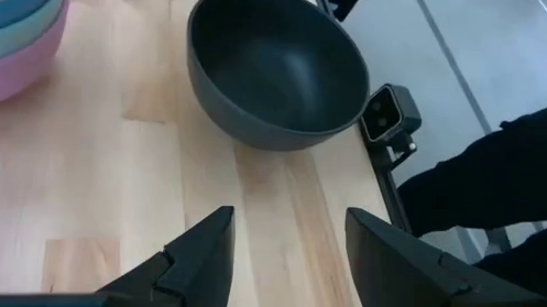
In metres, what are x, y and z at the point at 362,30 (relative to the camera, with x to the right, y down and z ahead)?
(0.480, -0.665, 1.954)

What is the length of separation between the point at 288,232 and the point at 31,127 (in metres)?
0.203

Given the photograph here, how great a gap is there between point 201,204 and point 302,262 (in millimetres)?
89

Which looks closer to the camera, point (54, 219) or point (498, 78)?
point (54, 219)

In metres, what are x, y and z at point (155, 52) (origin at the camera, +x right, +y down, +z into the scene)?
(-0.106, -0.091, 0.318)

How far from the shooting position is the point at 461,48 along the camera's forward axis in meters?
2.283

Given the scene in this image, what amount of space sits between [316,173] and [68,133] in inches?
7.97

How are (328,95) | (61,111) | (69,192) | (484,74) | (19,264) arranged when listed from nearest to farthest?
(19,264) → (69,192) → (61,111) → (328,95) → (484,74)

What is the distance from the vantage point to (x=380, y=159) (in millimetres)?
353

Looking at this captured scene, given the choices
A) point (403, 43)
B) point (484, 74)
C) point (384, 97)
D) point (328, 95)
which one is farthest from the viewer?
point (484, 74)

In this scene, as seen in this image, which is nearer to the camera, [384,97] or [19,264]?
[19,264]

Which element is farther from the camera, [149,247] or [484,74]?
[484,74]

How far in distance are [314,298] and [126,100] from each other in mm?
213

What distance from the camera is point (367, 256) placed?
0.292 ft

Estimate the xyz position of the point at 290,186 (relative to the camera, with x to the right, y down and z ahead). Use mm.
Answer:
(14, 28, 305)

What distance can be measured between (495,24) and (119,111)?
3073 millimetres

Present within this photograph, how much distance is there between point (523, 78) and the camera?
241.0 centimetres

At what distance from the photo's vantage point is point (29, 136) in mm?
238

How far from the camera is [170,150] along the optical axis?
276mm

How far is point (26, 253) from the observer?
0.205 metres

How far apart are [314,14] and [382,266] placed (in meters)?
0.278

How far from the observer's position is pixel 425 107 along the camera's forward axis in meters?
1.839

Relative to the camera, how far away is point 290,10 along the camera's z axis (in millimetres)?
317
